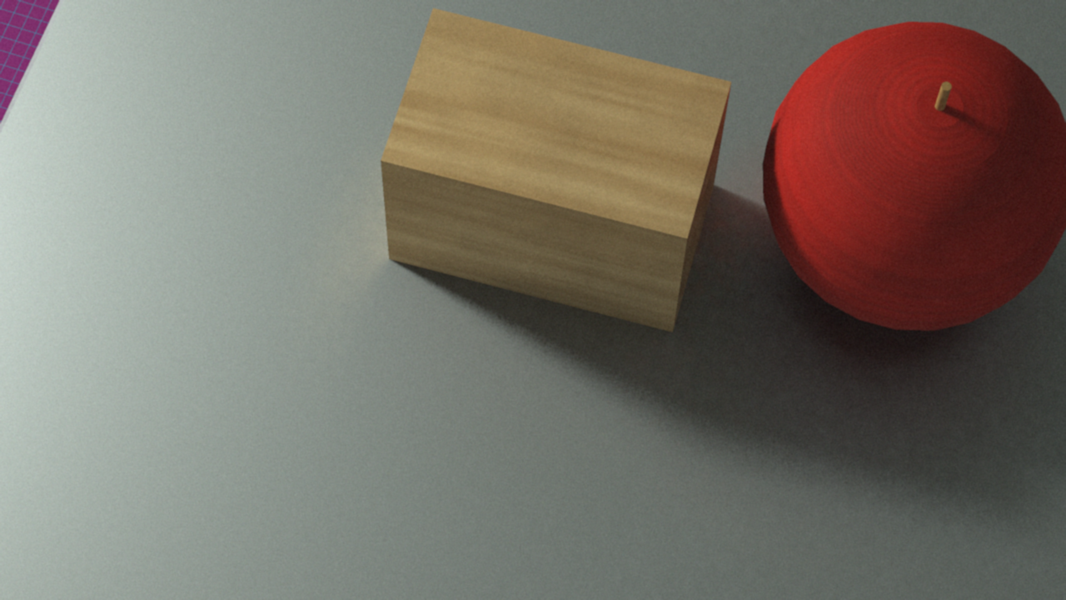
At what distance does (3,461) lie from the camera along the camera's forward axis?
0.674m

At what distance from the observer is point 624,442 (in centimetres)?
67.8

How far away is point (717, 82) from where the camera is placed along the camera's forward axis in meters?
0.659

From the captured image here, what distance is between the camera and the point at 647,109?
655 mm

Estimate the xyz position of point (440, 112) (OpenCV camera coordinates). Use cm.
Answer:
(-2.4, -4.8, 65.4)

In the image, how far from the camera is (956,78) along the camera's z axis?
0.641m

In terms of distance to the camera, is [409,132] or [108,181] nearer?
[409,132]

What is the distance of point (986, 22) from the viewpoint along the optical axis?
2.409 ft

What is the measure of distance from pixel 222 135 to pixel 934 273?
0.206 meters

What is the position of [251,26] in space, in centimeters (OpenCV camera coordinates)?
(-8.0, -7.8, 73.0)

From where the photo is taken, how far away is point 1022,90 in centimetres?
64.6

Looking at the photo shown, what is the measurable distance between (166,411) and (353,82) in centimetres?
11.1

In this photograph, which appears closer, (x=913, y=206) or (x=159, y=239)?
(x=913, y=206)

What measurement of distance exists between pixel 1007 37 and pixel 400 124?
190mm

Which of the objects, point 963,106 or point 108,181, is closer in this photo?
point 963,106

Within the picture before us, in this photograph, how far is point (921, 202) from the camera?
2.076ft

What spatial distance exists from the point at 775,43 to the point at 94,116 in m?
0.194

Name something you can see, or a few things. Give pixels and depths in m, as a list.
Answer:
- block (552, 168): 0.648 m
